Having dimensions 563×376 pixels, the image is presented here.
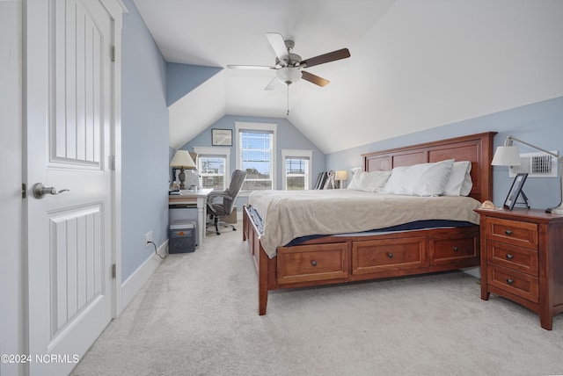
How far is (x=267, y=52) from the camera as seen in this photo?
3111mm

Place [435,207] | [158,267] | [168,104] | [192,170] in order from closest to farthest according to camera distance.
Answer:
[435,207]
[158,267]
[168,104]
[192,170]

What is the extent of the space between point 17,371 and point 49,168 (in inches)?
32.7

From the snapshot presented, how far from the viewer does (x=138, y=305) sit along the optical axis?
182 cm

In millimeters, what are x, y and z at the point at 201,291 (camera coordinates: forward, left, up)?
(2082, 755, -969)

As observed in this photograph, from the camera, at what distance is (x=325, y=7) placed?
7.40ft

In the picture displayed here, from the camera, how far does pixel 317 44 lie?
2.91 metres

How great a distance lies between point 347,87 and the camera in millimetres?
3742

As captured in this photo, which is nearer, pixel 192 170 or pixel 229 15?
pixel 229 15

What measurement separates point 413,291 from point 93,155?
2768 millimetres

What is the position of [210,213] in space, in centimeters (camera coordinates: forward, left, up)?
(436, 139, -49)

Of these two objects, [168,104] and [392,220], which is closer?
[392,220]

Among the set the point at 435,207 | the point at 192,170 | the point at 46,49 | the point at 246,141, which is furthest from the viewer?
the point at 246,141

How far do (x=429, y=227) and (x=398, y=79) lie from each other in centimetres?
197

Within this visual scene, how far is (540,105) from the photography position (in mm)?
1972

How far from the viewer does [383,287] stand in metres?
2.15

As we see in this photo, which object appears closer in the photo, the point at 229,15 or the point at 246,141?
the point at 229,15

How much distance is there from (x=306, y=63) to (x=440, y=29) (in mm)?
1340

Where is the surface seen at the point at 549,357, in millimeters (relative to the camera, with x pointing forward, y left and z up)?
(1277, -1541, -979)

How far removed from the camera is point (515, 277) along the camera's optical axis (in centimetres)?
171

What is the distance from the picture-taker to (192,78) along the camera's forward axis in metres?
3.38

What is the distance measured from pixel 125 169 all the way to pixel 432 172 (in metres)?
3.16

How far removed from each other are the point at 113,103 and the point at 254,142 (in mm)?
4620
